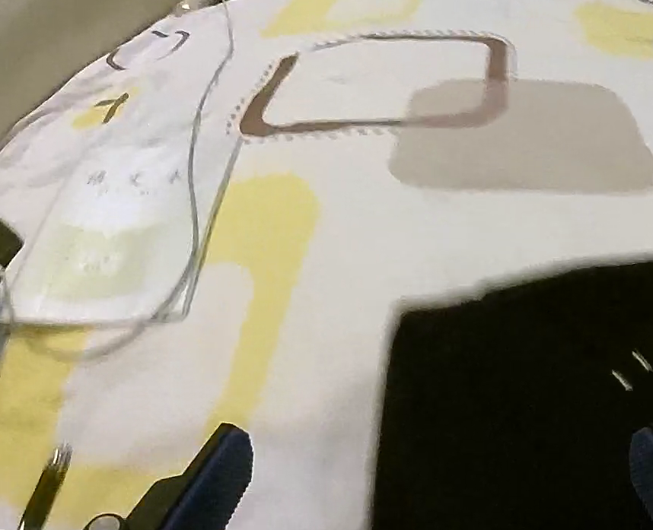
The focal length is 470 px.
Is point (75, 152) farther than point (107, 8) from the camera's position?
No

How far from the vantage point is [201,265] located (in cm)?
28.2

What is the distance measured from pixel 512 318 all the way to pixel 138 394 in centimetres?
19.0

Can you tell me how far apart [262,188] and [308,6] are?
1.550 ft

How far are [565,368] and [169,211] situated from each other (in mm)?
278

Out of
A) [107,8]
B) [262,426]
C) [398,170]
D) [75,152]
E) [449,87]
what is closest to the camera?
[262,426]

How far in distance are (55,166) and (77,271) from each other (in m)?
0.20

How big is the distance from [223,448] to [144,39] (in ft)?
2.47

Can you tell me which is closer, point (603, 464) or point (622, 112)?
point (603, 464)

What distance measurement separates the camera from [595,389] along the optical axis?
160 millimetres

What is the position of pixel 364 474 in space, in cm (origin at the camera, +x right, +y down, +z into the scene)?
(1.2, 8.5, 17.7)

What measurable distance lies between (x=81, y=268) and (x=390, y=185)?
0.23m

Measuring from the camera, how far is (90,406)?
22.5cm

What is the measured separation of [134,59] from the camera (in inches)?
24.26

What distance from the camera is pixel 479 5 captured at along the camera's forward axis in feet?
1.81

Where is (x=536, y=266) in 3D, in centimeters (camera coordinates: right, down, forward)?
(11.2, 0.0, 23.0)

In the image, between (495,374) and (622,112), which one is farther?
(622,112)

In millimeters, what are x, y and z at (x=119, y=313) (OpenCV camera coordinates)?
(-129, 27, 266)

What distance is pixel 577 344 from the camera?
175 millimetres

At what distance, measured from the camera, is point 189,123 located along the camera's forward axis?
42.4 centimetres

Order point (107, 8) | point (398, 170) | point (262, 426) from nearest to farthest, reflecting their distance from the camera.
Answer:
point (262, 426) → point (398, 170) → point (107, 8)

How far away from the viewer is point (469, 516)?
5.54 inches

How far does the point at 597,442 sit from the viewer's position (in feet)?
0.48
